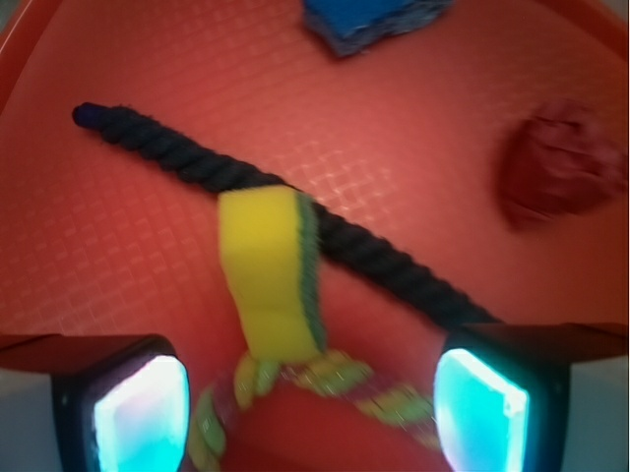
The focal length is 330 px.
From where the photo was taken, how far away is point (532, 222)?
5.96 inches

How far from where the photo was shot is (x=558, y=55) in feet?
0.520

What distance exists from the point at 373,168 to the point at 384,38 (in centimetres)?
6.7

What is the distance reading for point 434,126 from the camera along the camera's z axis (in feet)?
0.503

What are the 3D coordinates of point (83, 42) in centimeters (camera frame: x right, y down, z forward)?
(-10.9, -10.0, 15.2)

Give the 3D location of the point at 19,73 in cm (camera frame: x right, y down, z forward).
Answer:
(-14.5, -8.7, 15.0)

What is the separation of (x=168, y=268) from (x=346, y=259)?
7.9 cm

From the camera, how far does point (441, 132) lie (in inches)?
6.03

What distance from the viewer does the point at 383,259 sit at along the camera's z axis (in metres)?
0.134

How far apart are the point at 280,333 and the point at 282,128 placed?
9.3cm

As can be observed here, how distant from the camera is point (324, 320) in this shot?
0.144 meters

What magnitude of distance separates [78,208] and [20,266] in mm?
40

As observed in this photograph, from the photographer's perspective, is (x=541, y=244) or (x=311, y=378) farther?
(x=541, y=244)

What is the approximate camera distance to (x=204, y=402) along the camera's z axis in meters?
0.122

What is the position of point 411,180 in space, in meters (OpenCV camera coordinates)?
(0.053, -0.028, 0.151)

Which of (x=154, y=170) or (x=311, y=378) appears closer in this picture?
(x=311, y=378)

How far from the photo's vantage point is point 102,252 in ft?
0.477

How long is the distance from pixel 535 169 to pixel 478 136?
38 millimetres

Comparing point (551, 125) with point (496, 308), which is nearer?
point (551, 125)

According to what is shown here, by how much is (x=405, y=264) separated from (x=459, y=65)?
106mm

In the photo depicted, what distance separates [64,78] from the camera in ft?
0.493
